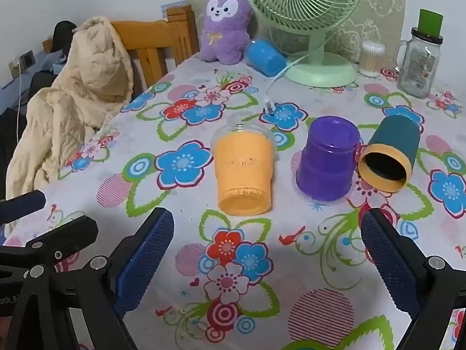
<question>If a horizontal line swept down the image from its top edge, which would it touch first, the purple cup at column 327, row 164 or the cotton swab jar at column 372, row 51?</question>
<answer>the cotton swab jar</answer>
<question>With columns numbered from the right edge, is the column shift that would bring the cotton swab jar to the centre positive or negative?</question>
<answer>positive</answer>
<question>Suppose someone rolled the blue cup at column 265, row 59 directly at the cotton swab jar. Would it head toward the right or left of the photo?</question>
<answer>right</answer>
<question>Suppose the cotton swab jar and the purple cup at column 327, row 164 were shifted, keeping their distances from the camera, so it looked straight through both. Which would be at the back, the cotton swab jar or the purple cup at column 327, row 164?</question>
<answer>the cotton swab jar</answer>
<question>If this photo were converted to a disparity image with closer points shown lighter, which would be darker, the cotton swab jar or the purple cup at column 327, row 164?</question>
<answer>the cotton swab jar</answer>
<question>Which way should the camera pan to bring the purple cup at column 327, row 164 to the centre of the view, right or left?</question>
<answer>right</answer>
